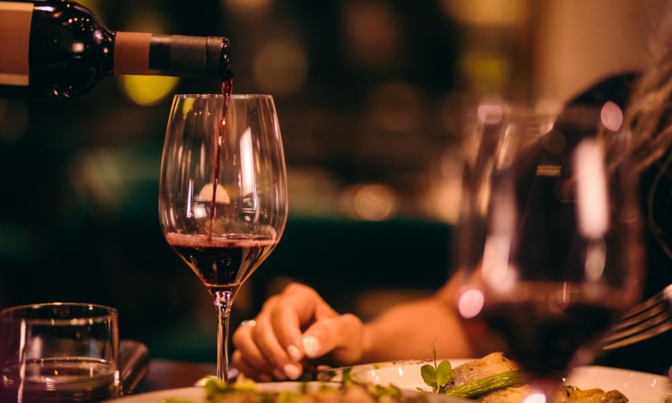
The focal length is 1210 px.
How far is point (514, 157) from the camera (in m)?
0.648
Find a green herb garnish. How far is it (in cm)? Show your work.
Position in the image: (437, 373)
Opposite edges: (434, 391), (435, 344)
Size in pixels = √((435 − 434)² + (391 − 344)²) = 47 px
Actual size ≈ 3.3 cm
Depth = focal length × actual size / size in pixels = 1210 × 3.3 / 47 = 85.0 cm
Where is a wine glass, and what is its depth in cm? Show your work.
Position in the image: (223, 193)
Opposite edges: (223, 96), (223, 378)
Size in pixels = 378 − 96 = 282 px
Actual size ≈ 20.3 cm
Depth = focal length × actual size / size in pixels = 1210 × 20.3 / 282 = 87.1 cm
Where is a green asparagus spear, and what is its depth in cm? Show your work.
Position in the image: (486, 384)
Opposite edges: (445, 393), (522, 375)
Size in pixels = √((522 − 445)² + (393 − 375)²) = 79 px
Actual size ≈ 5.4 cm
Depth = focal length × actual size / size in pixels = 1210 × 5.4 / 79 = 82.7 cm
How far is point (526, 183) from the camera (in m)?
0.640
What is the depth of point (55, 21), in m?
0.931
